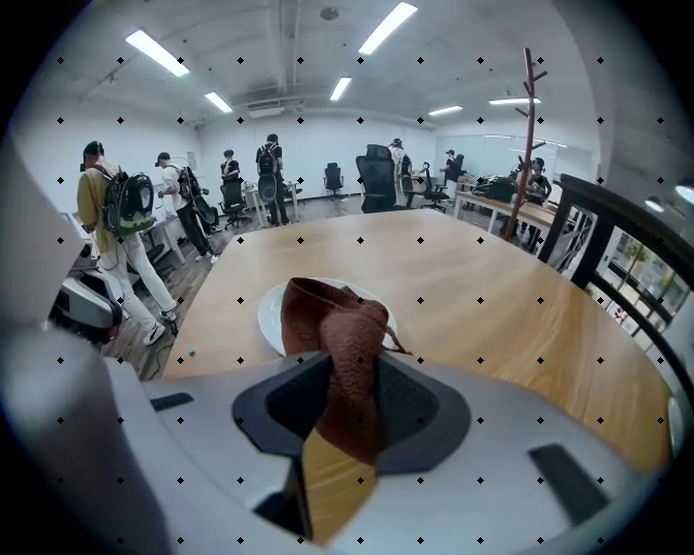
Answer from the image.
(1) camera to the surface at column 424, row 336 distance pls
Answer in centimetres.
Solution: 17.6 cm
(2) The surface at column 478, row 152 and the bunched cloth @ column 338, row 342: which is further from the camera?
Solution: the surface at column 478, row 152
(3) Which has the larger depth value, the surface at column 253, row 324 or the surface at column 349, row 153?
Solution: the surface at column 349, row 153
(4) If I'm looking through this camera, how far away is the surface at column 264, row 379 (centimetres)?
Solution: 6.4 cm
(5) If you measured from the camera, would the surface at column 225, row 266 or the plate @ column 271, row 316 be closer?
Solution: the plate @ column 271, row 316
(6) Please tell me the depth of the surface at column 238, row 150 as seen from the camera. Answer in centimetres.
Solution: 343.6 cm
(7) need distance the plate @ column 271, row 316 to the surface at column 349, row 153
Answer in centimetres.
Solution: 582.5 cm
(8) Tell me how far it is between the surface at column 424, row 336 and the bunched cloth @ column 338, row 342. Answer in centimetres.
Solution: 12.6 cm
